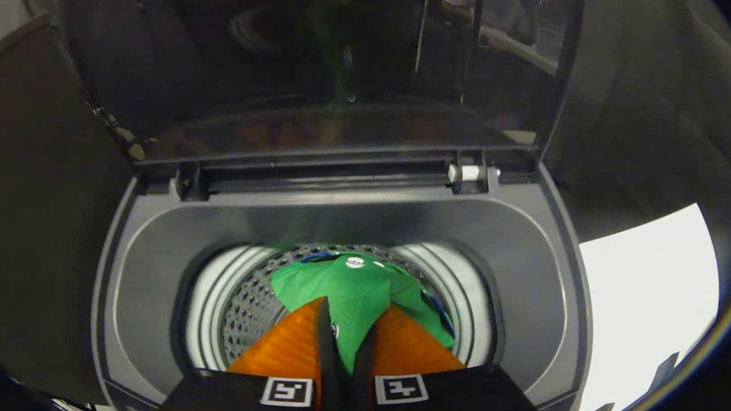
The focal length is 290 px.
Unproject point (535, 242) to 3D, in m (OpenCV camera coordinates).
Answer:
(0.141, 0.039, 0.209)

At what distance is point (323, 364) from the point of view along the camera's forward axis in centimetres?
8.5

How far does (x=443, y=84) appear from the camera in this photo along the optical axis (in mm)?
189

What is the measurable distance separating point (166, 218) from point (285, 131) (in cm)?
15.4

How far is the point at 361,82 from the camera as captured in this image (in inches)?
7.40

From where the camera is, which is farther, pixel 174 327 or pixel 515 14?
pixel 174 327

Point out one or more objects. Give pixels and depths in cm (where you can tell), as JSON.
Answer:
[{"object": "green garment", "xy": [360, 297], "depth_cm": 12.8}, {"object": "lid", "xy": [321, 27], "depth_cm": 15.0}, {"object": "washing machine", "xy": [140, 280], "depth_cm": 19.7}, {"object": "drum", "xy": [243, 307]}]

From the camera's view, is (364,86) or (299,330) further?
(364,86)

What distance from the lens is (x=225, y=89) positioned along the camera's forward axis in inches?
7.19

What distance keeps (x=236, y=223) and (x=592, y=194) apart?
116.6 cm

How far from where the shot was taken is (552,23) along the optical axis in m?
0.129

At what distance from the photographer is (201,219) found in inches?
10.05

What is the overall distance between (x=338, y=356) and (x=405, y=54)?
200 millimetres

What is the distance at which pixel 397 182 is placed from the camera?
259 millimetres

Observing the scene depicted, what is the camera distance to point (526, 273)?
0.217 m

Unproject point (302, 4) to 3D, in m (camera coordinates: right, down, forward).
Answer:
(-0.037, -0.141, 0.134)

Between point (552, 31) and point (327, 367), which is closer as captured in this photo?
point (327, 367)

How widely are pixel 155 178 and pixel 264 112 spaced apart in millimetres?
157
